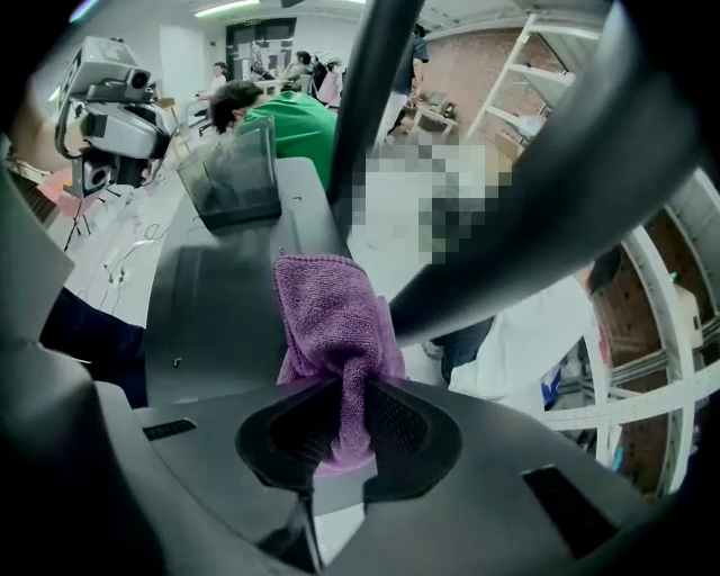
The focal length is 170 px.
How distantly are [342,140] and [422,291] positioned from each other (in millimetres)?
194

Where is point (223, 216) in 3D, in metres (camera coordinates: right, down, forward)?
(-0.153, -0.084, 0.159)

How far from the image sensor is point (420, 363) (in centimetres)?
76.1

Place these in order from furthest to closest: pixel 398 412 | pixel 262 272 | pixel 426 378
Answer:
pixel 426 378 > pixel 262 272 > pixel 398 412

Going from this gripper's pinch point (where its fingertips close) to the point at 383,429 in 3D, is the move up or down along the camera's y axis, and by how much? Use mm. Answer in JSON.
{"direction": "down", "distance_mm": 26}

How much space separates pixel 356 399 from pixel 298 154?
0.747 m

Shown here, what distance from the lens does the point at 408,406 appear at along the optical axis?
0.210 ft

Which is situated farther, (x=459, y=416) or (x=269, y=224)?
(x=269, y=224)

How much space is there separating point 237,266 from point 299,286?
0.305 feet

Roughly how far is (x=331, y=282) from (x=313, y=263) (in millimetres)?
18

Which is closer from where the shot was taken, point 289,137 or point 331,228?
point 331,228

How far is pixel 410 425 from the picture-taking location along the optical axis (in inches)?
2.40

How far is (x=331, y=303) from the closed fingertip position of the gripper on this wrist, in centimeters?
4.5

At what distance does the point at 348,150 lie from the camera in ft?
0.552

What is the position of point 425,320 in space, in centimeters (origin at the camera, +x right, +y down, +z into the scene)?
(4.8, 2.1, 11.3)

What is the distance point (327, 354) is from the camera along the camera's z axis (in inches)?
3.97

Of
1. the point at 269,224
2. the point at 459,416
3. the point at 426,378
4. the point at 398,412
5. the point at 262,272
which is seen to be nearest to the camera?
the point at 459,416

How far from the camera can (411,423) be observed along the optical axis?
0.199 ft

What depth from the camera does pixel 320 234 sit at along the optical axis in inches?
7.25

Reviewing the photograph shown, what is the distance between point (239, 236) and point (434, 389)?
0.724 ft

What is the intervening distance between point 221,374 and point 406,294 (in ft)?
0.523

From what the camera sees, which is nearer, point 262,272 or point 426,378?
point 262,272

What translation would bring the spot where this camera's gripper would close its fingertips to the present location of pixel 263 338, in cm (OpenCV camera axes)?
(-6.8, -1.4, 2.0)

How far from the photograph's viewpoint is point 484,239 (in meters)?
0.060

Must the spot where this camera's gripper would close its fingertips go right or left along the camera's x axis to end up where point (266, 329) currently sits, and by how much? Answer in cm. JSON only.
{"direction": "left", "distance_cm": 6.7}

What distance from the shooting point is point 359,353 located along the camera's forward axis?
0.100 meters

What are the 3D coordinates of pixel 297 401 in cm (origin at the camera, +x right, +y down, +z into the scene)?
(-2.6, 5.0, 6.7)
